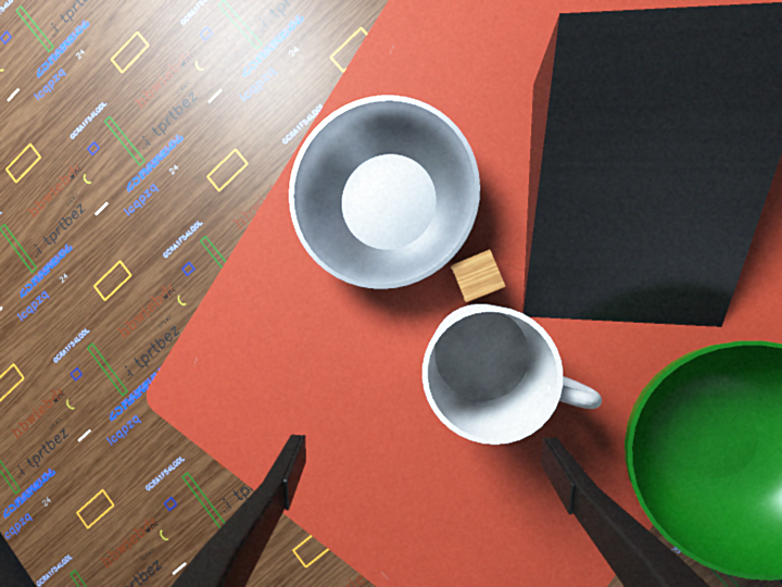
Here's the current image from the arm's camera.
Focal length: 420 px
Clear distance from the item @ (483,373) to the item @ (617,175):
0.5 centimetres
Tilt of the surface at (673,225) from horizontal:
25 deg
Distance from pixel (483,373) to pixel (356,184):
19.3 centimetres
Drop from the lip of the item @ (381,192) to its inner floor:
3.4 centimetres
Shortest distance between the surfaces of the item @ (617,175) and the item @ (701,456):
2.8 centimetres
